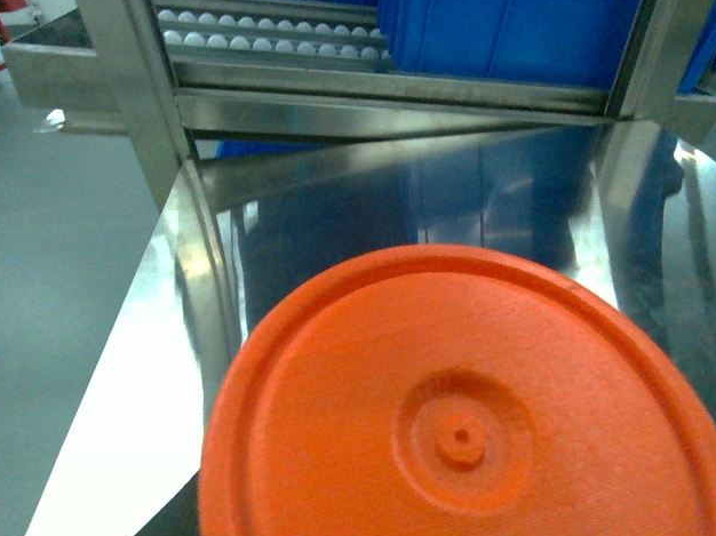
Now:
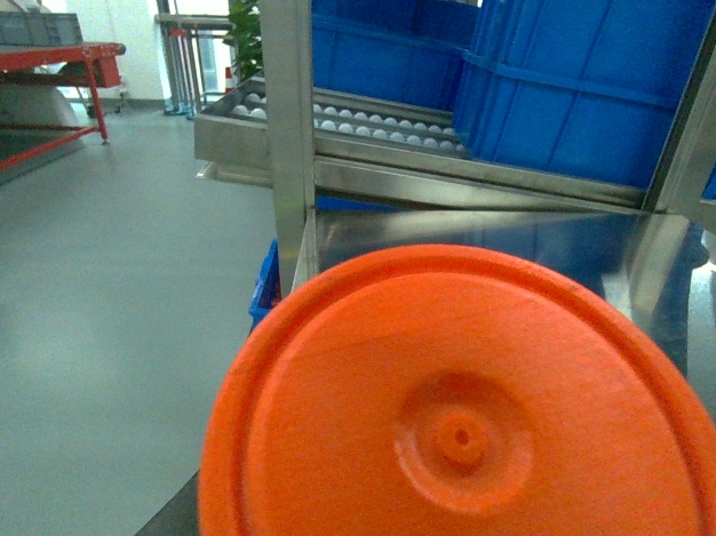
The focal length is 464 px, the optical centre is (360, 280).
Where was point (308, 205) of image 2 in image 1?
[182, 155]
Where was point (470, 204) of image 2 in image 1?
[392, 131]
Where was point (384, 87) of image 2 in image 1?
out of view
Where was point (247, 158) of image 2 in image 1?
[93, 100]
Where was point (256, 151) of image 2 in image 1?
[102, 89]
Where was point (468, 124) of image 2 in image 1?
[389, 22]
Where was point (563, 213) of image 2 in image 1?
[506, 131]
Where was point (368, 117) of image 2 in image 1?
[278, 24]
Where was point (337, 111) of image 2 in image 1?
[239, 20]
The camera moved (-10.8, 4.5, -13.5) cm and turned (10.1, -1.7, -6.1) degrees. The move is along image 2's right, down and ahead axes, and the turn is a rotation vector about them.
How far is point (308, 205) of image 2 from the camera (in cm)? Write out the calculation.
In image 1: (182, 155)
Lens distortion: small
With the camera's turn undone = (182, 155) rotated by (-10.1, 1.7, 6.1) degrees = (213, 224)
Disparity in x = 213 - 308 = -95 px
Pixels from centre = 213 - 360 = -147 px
Depth = (focal length * move right - pixels from centre * move ahead) / disparity = (464 * (-10.8) - (-147) * (-13.5)) / (-95) = (-5011.2 - 1984.5) / (-95) = -6995.7 / (-95) = 73.6 cm
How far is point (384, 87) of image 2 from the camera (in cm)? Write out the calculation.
In image 1: out of view, so can't triangulate
Estimated depth ≈ 118.4 cm
